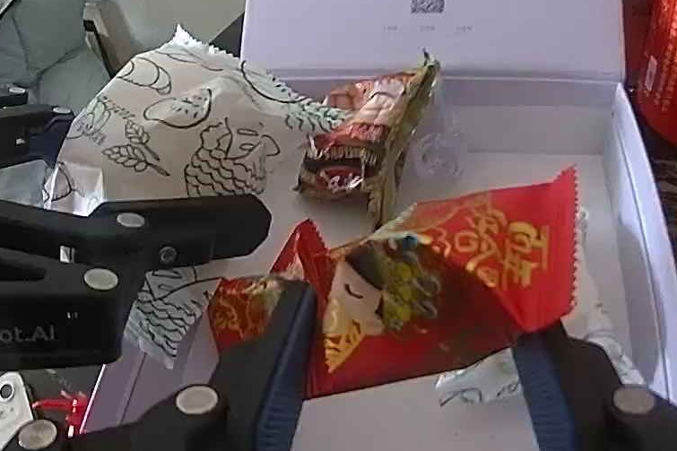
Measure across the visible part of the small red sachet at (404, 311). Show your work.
True size ≈ 3.3 cm
Edges: (387, 223), (417, 376)
Size in pixels = √((417 - 387)² + (376 - 223)²) = 156 px
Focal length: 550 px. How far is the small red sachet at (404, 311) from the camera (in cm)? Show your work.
Depth = focal length · true size / size in pixels = 550 · 3.3 / 156 = 11.6 cm
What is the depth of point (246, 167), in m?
0.16
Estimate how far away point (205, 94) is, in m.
0.15
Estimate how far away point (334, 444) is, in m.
0.21
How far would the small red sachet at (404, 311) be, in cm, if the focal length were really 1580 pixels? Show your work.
Depth = focal length · true size / size in pixels = 1580 · 3.3 / 156 = 33.4 cm
